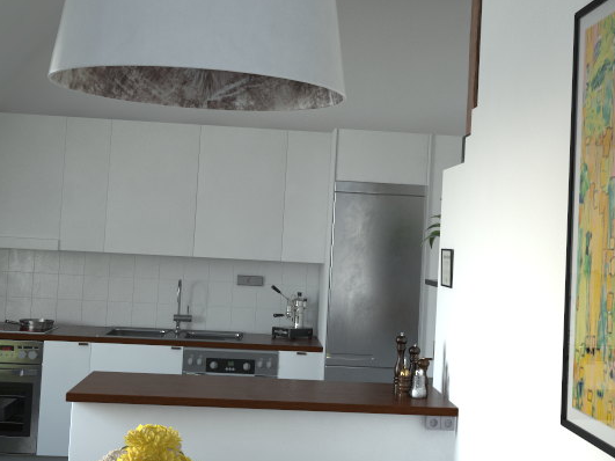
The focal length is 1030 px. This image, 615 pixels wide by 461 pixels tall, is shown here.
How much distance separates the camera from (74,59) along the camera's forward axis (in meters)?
2.19

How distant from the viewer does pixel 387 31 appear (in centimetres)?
758

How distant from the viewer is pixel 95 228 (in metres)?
7.01

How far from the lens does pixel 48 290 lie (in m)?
7.45

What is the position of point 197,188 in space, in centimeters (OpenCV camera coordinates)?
(-75, -29, 704)

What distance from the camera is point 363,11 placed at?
757 cm

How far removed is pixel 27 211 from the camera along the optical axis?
6.98m

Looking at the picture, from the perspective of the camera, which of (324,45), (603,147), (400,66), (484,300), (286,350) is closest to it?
(324,45)

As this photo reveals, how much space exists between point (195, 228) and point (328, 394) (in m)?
2.60

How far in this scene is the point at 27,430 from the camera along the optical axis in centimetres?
670

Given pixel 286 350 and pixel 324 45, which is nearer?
pixel 324 45

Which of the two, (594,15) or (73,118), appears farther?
(73,118)

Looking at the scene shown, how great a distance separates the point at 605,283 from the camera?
259 centimetres

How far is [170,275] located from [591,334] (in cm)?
510

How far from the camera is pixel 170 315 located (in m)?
7.48

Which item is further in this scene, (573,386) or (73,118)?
(73,118)

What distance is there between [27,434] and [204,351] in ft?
4.06

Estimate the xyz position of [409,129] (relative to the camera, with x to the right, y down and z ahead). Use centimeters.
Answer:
(76, -75, 758)

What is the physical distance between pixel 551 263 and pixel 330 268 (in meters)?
3.67

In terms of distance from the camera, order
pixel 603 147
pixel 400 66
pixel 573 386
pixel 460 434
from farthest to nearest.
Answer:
1. pixel 400 66
2. pixel 460 434
3. pixel 573 386
4. pixel 603 147

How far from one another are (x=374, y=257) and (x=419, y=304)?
1.41 ft

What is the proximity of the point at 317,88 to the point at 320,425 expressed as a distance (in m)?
2.24

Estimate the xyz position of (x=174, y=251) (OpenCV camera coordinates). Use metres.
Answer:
(-0.90, 0.14, 7.03)
